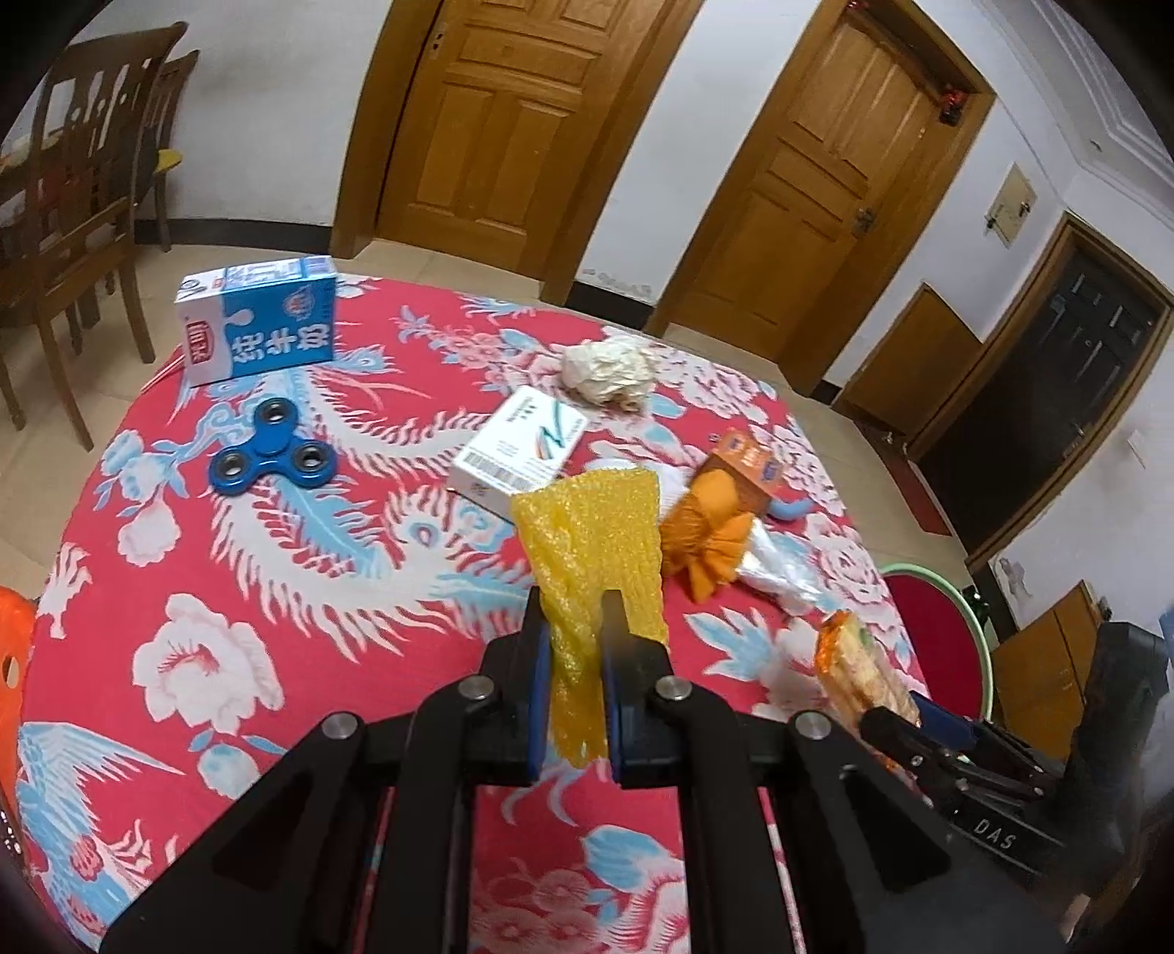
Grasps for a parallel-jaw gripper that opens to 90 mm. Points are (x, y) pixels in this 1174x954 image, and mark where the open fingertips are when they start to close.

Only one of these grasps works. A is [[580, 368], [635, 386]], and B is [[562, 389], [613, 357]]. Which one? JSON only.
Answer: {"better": "B", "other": "too_narrow"}

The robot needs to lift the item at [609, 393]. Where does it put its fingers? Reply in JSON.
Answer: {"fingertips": [[552, 358], [662, 396]]}

